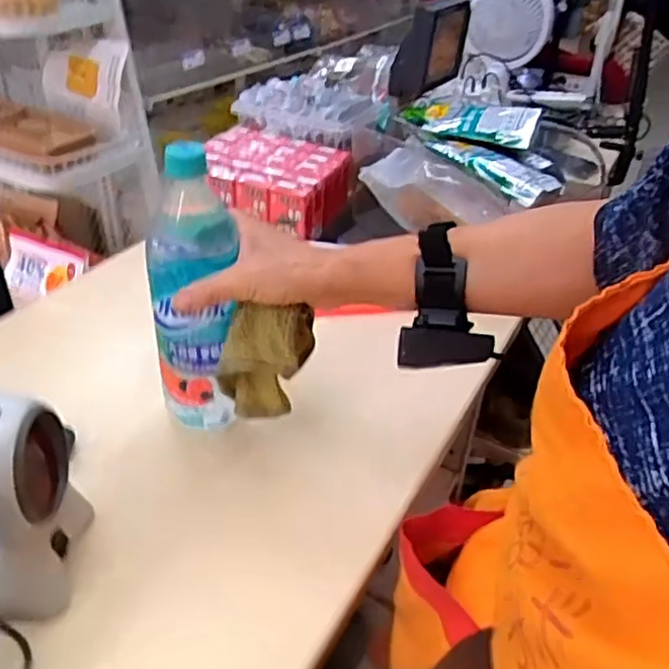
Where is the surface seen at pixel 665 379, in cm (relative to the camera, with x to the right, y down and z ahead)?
(12.2, 1.6, 24.3)

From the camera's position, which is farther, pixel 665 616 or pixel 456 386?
pixel 456 386

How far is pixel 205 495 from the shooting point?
1.864 feet

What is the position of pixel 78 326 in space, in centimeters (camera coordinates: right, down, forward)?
(-29.0, -0.9, 74.9)

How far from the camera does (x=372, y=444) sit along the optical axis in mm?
620

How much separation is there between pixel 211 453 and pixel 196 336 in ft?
0.398

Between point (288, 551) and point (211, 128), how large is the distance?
7.355 ft

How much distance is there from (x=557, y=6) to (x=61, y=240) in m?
1.439

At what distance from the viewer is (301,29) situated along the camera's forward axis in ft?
7.980

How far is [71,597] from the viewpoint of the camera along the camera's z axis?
469mm

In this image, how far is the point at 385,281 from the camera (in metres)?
0.488

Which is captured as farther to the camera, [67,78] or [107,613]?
[67,78]

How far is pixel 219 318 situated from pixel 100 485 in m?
0.169

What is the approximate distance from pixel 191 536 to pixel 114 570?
66mm

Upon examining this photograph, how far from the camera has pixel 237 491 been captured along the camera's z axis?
1.901 ft

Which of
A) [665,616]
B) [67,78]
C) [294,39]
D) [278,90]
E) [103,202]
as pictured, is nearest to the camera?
[665,616]

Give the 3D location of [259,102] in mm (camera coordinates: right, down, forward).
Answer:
(-113, -351, 1003)

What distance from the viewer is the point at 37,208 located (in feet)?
7.102

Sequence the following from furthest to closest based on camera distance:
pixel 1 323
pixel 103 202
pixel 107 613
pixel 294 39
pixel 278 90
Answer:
pixel 294 39
pixel 103 202
pixel 278 90
pixel 1 323
pixel 107 613

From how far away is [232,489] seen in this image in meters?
0.579

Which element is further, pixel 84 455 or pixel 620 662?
pixel 84 455

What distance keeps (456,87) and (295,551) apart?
99.9 centimetres

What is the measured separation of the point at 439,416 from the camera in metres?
0.634
